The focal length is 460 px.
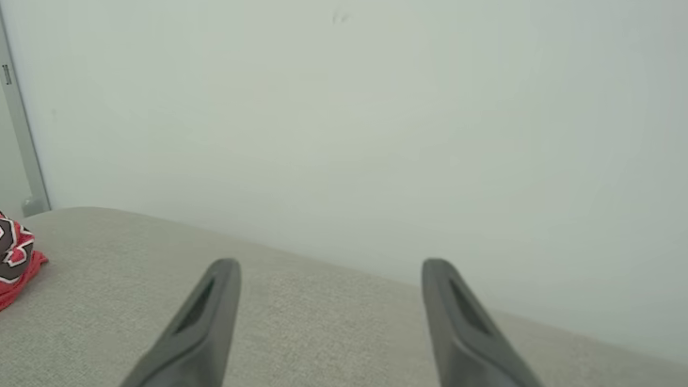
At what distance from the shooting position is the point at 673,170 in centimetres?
47.5

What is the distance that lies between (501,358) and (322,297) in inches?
14.29

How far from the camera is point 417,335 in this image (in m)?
0.380

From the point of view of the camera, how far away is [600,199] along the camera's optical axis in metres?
0.510

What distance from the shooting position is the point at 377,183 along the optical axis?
2.039 ft

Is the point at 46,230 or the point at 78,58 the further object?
the point at 78,58

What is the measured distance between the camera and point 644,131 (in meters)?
0.478

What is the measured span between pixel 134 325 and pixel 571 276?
1.573 ft

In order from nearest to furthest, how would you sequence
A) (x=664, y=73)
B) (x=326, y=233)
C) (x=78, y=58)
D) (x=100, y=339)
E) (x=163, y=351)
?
(x=163, y=351) < (x=100, y=339) < (x=664, y=73) < (x=326, y=233) < (x=78, y=58)

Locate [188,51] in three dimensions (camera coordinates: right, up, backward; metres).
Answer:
(-0.231, 0.210, -0.699)

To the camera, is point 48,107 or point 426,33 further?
point 48,107

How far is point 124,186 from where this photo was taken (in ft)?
2.805

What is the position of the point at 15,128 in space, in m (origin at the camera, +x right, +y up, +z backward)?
(-0.663, 0.133, -0.909)

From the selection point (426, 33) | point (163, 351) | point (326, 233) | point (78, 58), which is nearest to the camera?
point (163, 351)

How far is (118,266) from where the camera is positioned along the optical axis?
46.5 centimetres

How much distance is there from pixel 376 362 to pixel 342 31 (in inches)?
16.18

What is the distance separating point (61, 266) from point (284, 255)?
238 mm

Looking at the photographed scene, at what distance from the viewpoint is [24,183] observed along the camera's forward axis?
94.2cm

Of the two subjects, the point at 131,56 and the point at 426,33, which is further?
the point at 131,56

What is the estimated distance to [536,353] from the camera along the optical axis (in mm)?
371

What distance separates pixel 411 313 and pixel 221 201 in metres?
0.442

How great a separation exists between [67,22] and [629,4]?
82.3 cm

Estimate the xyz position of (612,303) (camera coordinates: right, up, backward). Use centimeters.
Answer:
(31.3, -12.8, -53.2)
